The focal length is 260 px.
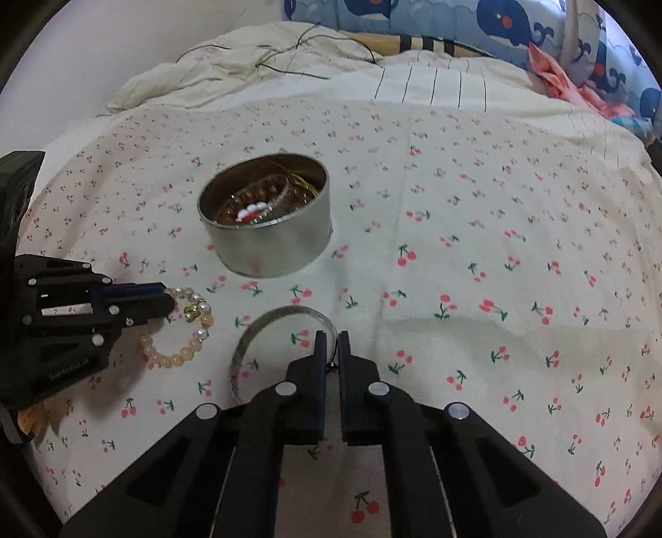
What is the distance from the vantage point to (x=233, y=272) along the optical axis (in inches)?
6.85

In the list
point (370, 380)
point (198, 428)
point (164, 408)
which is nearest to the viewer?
point (198, 428)

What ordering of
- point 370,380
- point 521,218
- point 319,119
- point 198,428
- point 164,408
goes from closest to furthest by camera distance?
point 198,428 → point 370,380 → point 164,408 → point 521,218 → point 319,119

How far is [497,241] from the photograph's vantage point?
155mm

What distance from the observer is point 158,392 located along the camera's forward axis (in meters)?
0.122

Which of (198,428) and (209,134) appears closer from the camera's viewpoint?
(198,428)

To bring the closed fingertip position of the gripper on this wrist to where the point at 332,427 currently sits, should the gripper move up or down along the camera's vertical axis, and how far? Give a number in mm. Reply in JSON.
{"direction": "down", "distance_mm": 36}

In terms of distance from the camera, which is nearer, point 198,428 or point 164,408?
point 198,428

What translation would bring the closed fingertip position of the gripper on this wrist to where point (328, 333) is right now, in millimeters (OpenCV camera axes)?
(-3, -6, 9)

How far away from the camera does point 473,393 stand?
10.8 cm

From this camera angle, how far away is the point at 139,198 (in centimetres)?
24.6

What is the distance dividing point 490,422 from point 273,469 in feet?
0.365

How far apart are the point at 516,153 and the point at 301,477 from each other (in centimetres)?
38.0

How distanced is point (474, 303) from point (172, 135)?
58.2 cm

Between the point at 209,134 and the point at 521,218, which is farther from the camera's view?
the point at 209,134

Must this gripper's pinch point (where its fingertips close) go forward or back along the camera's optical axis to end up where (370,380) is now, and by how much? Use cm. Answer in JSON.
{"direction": "back", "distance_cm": 4.4}

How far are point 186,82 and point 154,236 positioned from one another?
0.616 m

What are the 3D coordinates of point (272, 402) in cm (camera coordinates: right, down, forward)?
(-1.8, 3.8, 7.0)

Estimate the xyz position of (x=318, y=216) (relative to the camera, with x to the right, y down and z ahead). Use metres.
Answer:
(-0.009, -0.039, 0.160)

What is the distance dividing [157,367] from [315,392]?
0.124m

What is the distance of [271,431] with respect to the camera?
58mm

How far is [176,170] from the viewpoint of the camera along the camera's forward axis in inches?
10.45

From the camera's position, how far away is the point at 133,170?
316 millimetres

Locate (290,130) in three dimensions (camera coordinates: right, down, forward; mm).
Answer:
(-56, -197, 299)

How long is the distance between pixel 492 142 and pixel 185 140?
0.467 meters

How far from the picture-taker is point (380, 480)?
0.089 metres

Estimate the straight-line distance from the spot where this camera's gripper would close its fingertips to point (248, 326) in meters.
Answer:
0.055
